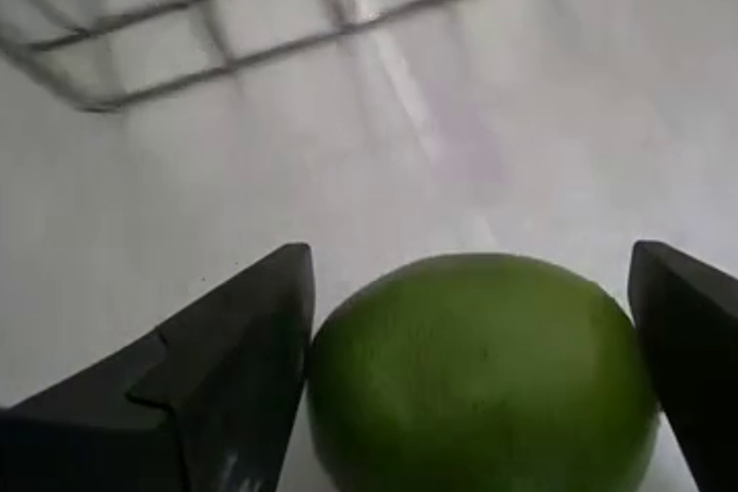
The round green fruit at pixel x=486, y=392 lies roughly 1 in from the fingertips.
